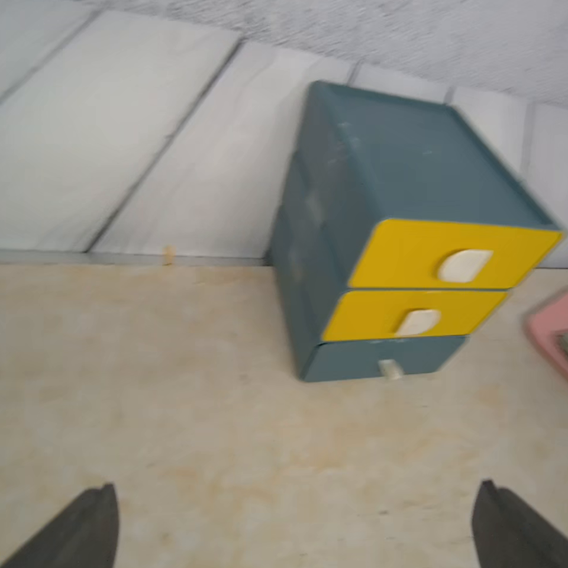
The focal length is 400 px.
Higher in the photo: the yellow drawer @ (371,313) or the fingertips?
The yellow drawer @ (371,313)
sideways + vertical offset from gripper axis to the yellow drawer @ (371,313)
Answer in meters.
Right 0.082 m / down 0.110 m
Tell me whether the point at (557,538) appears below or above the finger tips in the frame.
Below
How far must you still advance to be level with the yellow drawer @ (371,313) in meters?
About 0.247 m
